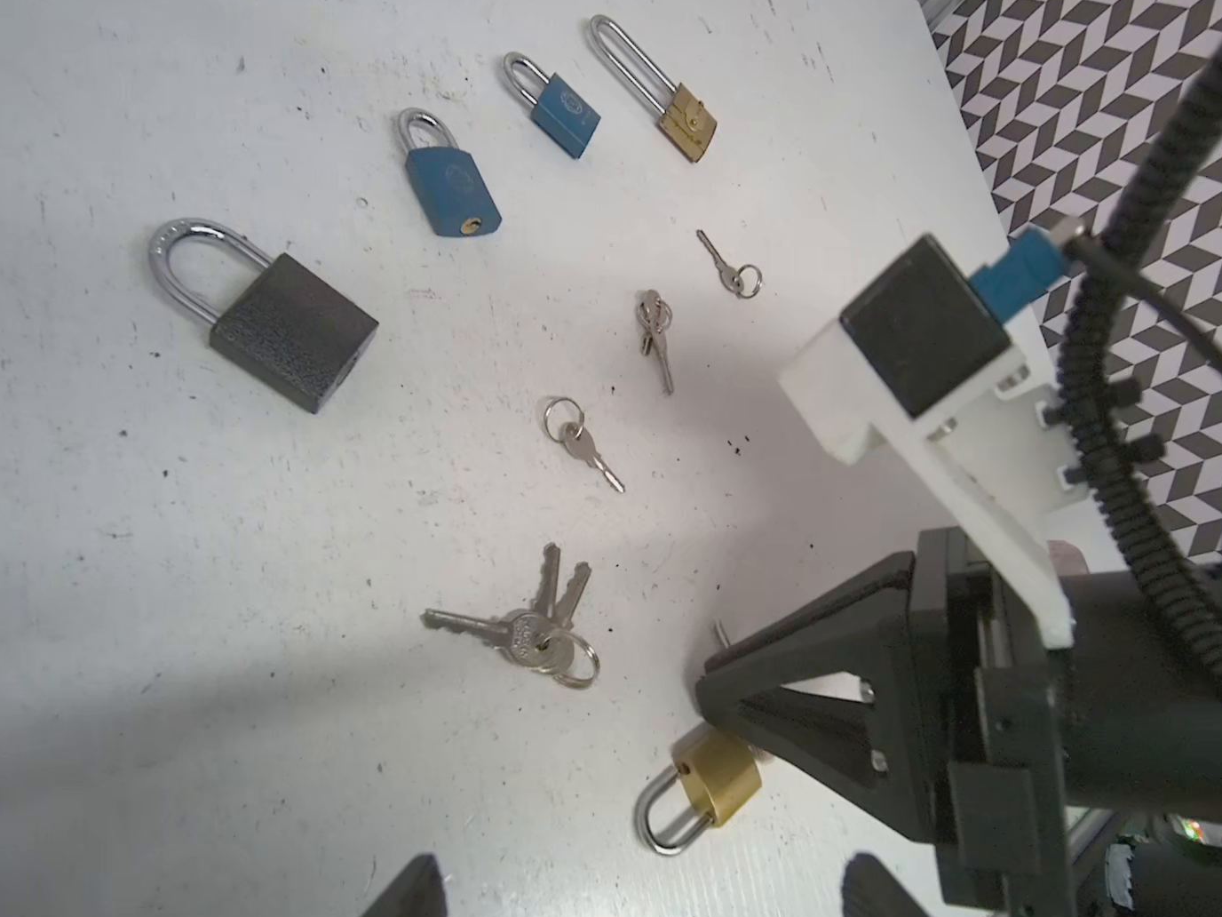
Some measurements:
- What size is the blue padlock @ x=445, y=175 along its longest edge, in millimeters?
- 49 mm
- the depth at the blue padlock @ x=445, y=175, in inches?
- 8.0 in
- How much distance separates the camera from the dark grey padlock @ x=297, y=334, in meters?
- 0.159 m
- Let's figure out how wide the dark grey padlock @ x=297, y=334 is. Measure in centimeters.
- 3.2 cm
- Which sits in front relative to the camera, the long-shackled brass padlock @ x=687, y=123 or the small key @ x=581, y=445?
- the small key
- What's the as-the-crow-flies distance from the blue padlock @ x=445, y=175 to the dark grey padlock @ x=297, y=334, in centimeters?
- 8.3 cm
